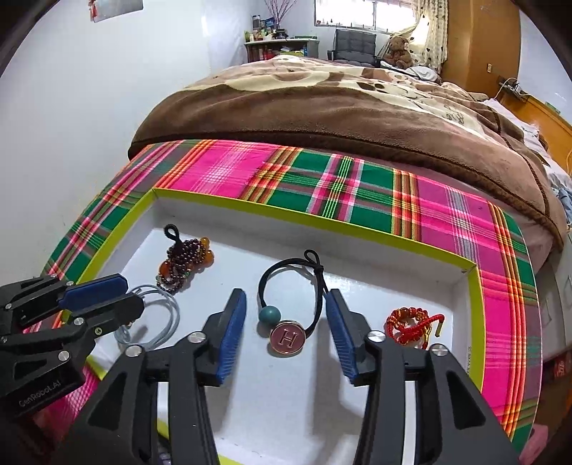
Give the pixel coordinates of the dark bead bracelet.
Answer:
[186,264]

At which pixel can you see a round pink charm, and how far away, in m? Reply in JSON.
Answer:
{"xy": [287, 337], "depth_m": 0.116}

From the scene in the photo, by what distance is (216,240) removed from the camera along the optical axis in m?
0.174

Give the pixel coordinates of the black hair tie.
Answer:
[290,285]

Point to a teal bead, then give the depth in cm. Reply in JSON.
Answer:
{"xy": [270, 315], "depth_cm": 12.3}

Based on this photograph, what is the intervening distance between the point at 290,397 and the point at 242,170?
0.221 metres

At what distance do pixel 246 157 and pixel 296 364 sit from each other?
22.8cm

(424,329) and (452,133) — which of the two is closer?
(424,329)

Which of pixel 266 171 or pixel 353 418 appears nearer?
pixel 353 418

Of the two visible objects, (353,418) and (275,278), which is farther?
(275,278)

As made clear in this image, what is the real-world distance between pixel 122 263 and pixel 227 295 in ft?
0.362

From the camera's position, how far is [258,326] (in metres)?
0.130

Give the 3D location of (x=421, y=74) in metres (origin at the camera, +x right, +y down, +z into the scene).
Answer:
(1.395, -1.687, 1.420)

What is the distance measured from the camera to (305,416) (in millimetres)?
94

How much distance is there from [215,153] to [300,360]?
0.852ft

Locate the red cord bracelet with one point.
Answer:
(412, 323)

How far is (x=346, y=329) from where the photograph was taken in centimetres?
8.2

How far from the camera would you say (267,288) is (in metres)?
0.147

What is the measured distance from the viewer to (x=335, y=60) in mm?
1643

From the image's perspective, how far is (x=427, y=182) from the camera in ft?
0.700

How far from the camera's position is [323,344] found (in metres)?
0.121

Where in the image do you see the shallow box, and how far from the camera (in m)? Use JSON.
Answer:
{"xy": [369, 243], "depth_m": 0.137}

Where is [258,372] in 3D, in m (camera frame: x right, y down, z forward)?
(-0.015, 0.078, 0.112)
